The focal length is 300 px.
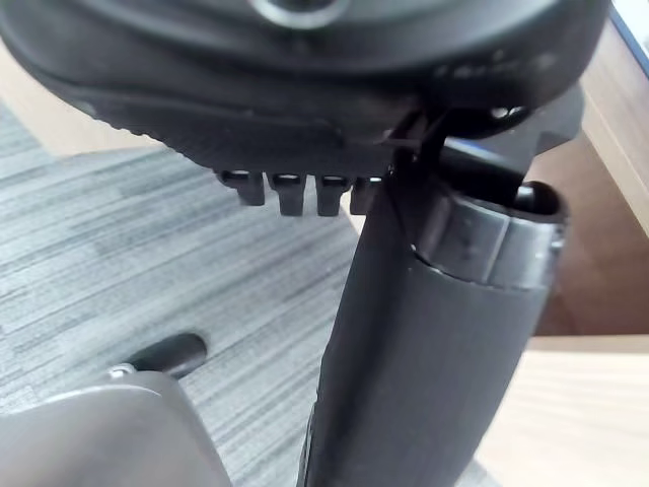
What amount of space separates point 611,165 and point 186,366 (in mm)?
610

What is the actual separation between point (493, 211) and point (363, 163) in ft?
0.130

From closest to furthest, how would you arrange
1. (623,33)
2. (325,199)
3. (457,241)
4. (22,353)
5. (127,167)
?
(457,241)
(325,199)
(623,33)
(22,353)
(127,167)

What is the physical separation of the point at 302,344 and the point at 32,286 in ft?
1.455

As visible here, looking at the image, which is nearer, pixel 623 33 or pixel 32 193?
pixel 623 33

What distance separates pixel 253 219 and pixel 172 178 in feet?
0.535

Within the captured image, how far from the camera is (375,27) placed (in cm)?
3.4

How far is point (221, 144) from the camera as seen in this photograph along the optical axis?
0.062 metres

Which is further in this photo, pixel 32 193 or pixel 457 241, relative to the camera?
pixel 32 193

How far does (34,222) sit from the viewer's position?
0.490 m

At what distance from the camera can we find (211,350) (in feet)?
1.752

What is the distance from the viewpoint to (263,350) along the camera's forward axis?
0.561m

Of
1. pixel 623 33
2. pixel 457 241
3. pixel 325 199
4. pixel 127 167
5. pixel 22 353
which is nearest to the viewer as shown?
pixel 457 241

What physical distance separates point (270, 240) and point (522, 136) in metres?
0.582

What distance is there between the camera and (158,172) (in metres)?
0.568

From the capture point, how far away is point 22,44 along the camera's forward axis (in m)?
0.037

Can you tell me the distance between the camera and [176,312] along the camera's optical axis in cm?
52.8

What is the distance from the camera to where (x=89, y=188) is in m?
0.526

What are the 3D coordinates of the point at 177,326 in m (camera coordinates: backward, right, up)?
(-0.524, -0.273, -0.116)

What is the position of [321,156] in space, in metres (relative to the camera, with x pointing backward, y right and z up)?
(-0.068, -0.003, 0.023)

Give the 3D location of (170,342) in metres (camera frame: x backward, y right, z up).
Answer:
(-0.509, -0.277, -0.139)

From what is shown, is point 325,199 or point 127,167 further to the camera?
point 127,167

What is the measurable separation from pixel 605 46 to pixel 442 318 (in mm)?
388
